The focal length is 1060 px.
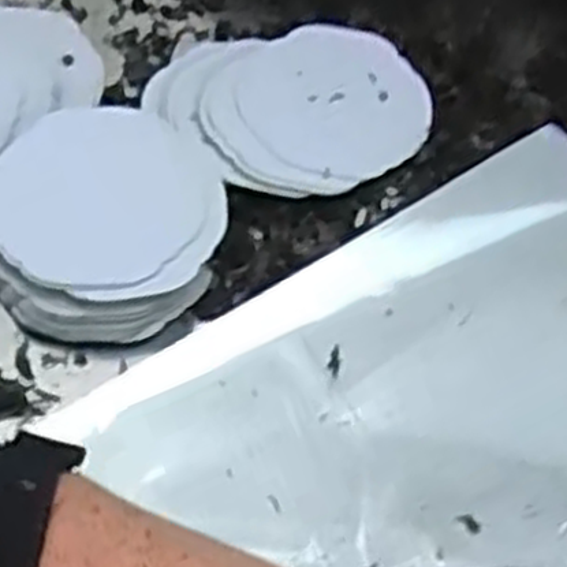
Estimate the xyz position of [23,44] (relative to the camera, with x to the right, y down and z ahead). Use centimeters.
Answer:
(-17.4, -16.0, 70.9)

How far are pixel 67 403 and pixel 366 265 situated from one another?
0.193 meters

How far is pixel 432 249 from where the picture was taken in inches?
24.75

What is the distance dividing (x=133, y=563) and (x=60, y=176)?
382 millimetres

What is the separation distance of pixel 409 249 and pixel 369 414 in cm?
12.6

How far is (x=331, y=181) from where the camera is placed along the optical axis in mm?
668

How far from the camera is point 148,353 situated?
579 mm

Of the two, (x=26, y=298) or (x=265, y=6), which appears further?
(x=265, y=6)

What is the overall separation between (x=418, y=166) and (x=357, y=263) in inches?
3.97

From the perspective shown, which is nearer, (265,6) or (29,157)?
(29,157)

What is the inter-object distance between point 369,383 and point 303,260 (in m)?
0.101

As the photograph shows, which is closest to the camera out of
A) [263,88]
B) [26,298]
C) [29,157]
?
[26,298]

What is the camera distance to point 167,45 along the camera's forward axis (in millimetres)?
745

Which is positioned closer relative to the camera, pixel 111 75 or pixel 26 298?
pixel 26 298

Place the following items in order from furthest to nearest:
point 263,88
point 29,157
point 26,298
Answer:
point 263,88 → point 29,157 → point 26,298

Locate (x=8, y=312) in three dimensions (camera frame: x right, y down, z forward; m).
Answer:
(-0.155, 0.016, 0.588)

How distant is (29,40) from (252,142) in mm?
172

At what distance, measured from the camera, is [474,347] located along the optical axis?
23.07 inches

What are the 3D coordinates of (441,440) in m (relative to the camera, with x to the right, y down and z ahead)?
(0.080, 0.080, 0.538)

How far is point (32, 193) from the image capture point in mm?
627

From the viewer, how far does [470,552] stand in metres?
0.422

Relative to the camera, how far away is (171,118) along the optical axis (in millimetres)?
679

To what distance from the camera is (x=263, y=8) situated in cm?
77.7
